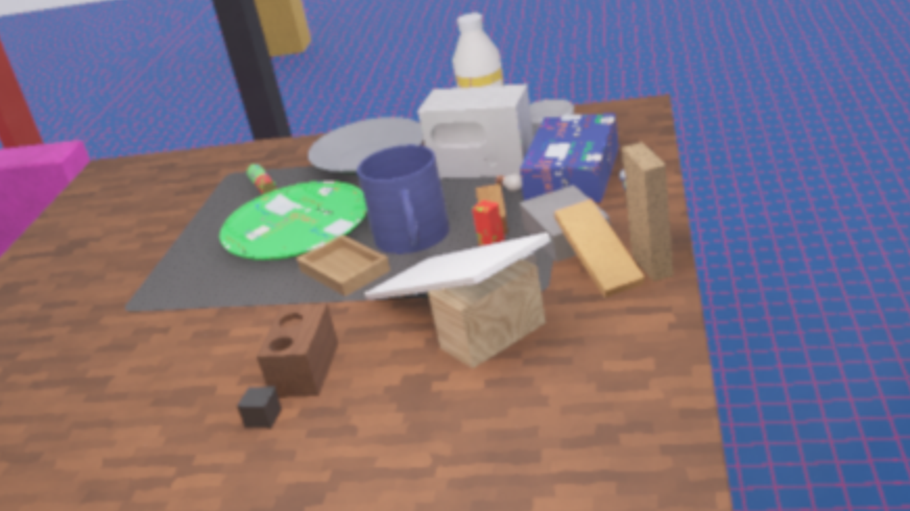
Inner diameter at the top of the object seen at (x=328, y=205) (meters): 0.177 metres
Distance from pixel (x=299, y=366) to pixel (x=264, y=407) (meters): 0.052 metres
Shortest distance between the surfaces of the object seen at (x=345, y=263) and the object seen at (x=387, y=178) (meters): 0.021 metres
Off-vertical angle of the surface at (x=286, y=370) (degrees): 0 deg
